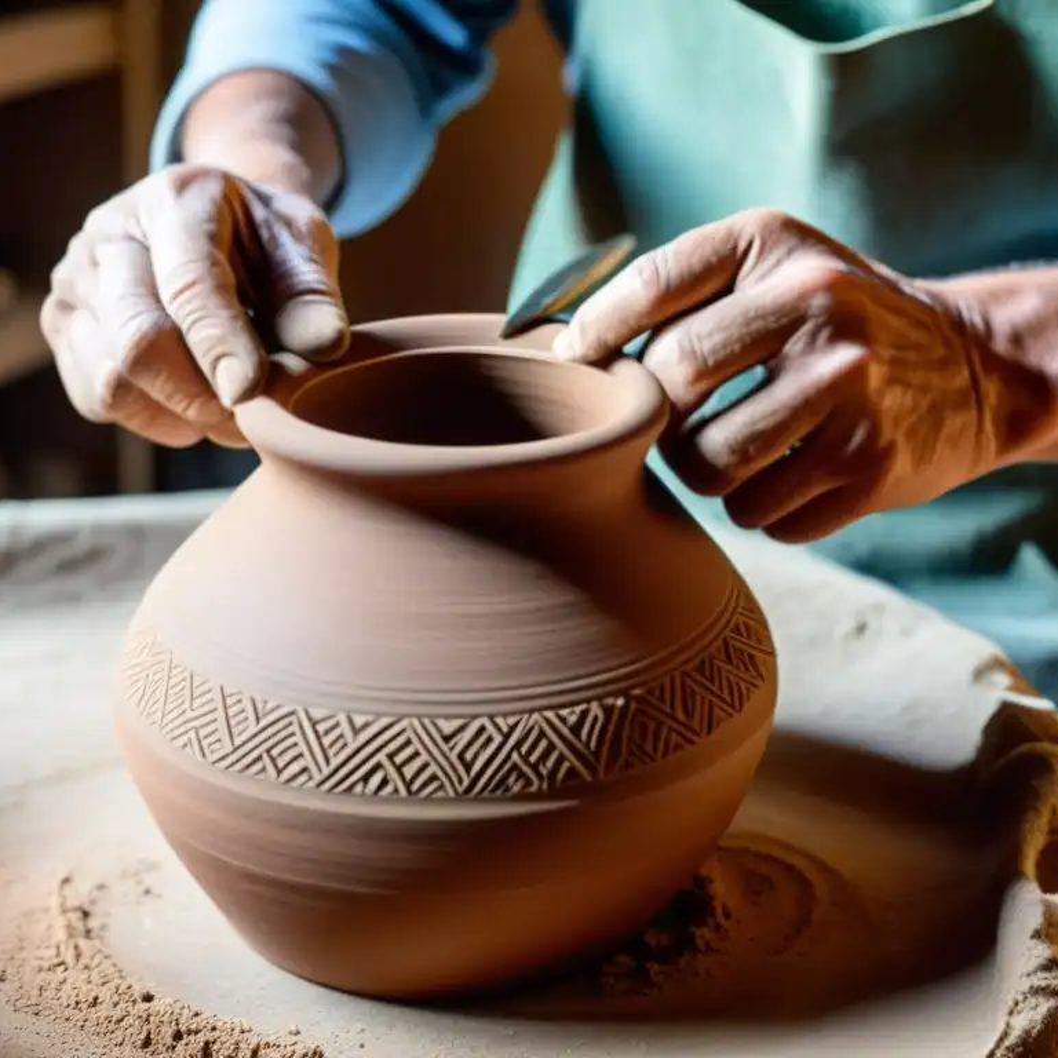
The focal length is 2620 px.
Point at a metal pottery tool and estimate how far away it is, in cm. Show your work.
Pixel: (568, 285)
Edges: (500, 336), (631, 237)
Size in the image = sqrt((631 - 500)^2 + (336 - 237)^2) = 164 px
Actual size ≈ 6.0 cm
Depth = focal length * actual size / size in the image = 2620 * 6.0 / 164 = 95.9 cm
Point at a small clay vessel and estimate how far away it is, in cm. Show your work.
Pixel: (445, 670)
Edges: (345, 987), (553, 332)
Size in the image = sqrt((553 - 345)^2 + (987 - 332)^2) = 687 px
Actual size ≈ 22.1 cm
Depth = focal length * actual size / size in the image = 2620 * 22.1 / 687 = 84.3 cm
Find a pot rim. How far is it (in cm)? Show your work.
Pixel: (422, 462)
Edges: (240, 423), (663, 398)
Size in the image = sqrt((663 - 240)^2 + (423 - 398)^2) = 424 px
Actual size ≈ 13.6 cm
Depth = focal length * actual size / size in the image = 2620 * 13.6 / 424 = 84.0 cm
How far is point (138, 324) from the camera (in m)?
0.931
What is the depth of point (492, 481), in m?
0.826
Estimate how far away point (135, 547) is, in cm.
121.1
